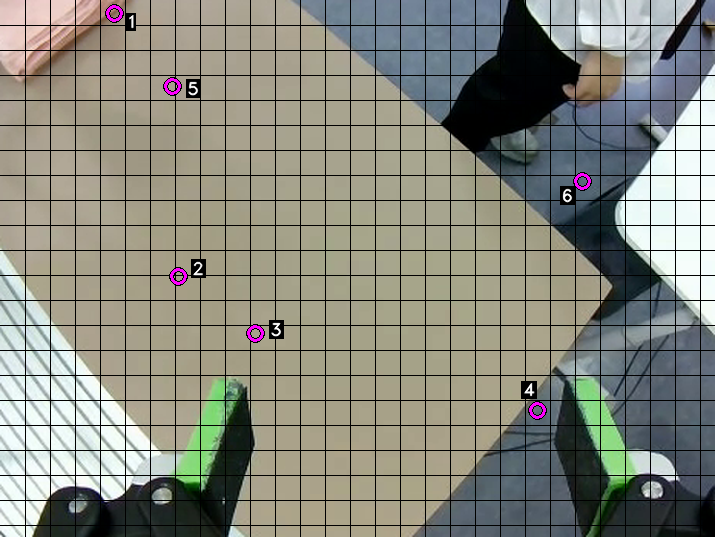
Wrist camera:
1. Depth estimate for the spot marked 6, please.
About 185.4 centimetres
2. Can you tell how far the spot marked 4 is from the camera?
About 165.6 centimetres
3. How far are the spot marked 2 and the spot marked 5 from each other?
About 29.6 centimetres
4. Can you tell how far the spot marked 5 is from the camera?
About 77.5 centimetres
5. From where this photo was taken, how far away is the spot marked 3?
About 69.6 centimetres
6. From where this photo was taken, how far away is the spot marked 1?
About 80.1 centimetres
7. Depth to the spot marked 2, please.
About 70.4 centimetres
